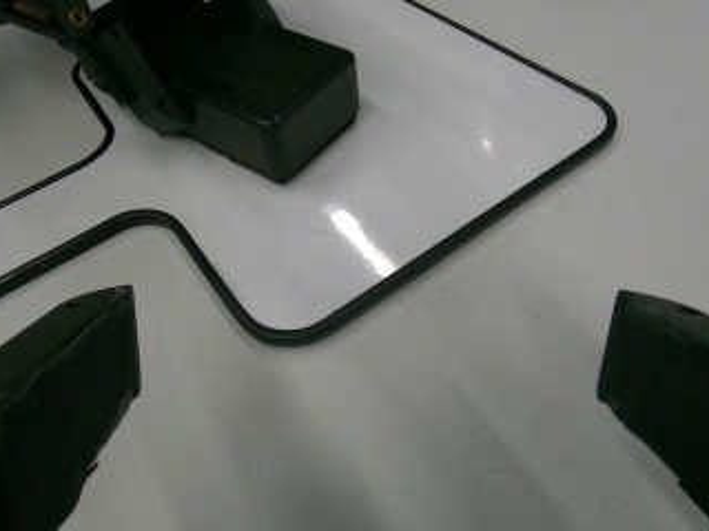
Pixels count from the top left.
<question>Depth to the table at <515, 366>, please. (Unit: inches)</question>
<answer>Estimated at 5.4 in.</answer>
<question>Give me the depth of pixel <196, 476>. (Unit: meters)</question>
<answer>Roughly 0.122 m.</answer>
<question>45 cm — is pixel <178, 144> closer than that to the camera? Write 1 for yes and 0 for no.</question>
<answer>1</answer>
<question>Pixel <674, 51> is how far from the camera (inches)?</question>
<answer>8.5 in or so.</answer>
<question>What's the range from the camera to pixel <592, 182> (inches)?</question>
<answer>The camera is 6.9 in from pixel <592, 182>.</answer>
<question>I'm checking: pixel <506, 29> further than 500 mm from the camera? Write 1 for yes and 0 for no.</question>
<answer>0</answer>
